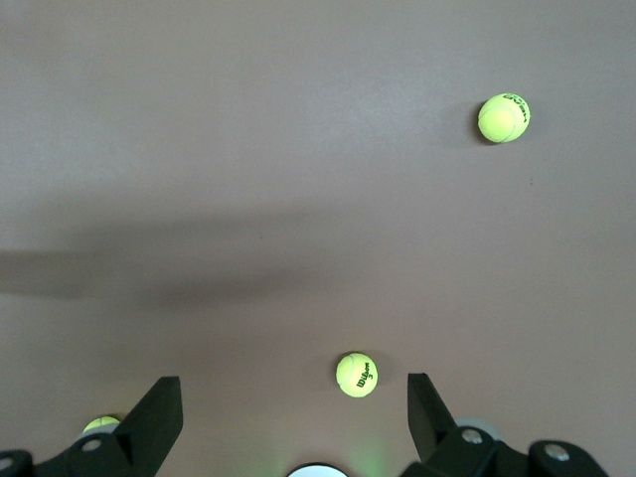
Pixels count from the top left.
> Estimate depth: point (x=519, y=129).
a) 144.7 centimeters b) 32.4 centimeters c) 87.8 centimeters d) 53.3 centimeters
d
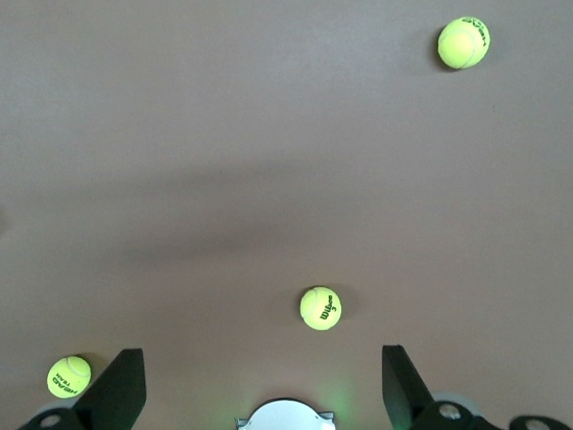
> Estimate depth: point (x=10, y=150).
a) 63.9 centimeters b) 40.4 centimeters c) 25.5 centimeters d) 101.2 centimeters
a
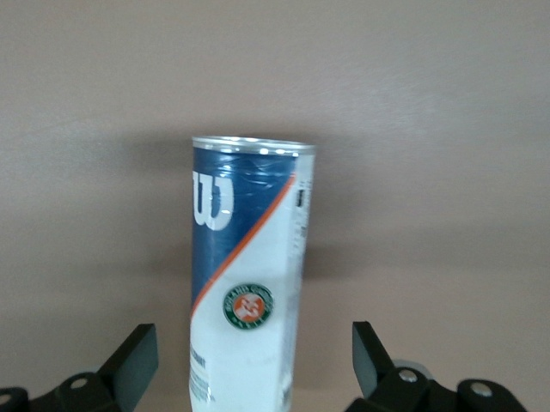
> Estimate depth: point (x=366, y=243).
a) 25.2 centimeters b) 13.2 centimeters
a
